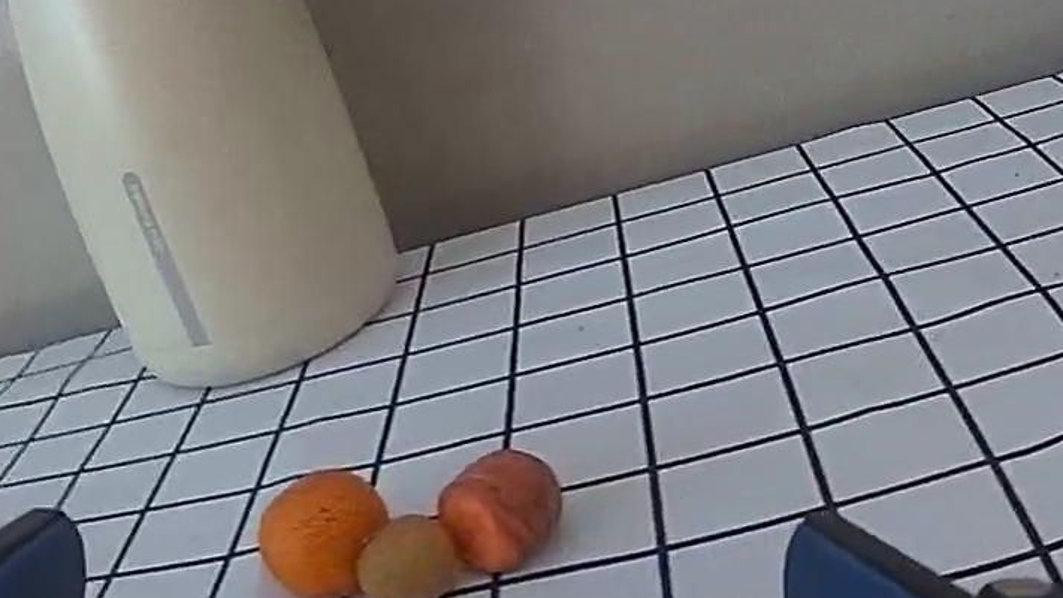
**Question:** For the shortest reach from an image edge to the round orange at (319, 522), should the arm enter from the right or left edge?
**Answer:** left

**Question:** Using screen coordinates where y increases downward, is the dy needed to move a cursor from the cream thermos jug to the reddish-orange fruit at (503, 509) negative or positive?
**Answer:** positive

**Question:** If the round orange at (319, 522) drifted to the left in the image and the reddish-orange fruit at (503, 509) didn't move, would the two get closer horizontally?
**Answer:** no

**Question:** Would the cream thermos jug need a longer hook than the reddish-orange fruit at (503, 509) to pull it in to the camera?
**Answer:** yes

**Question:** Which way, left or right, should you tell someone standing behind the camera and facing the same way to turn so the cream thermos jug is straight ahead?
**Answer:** left

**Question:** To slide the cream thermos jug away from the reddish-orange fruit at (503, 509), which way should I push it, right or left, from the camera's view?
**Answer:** left

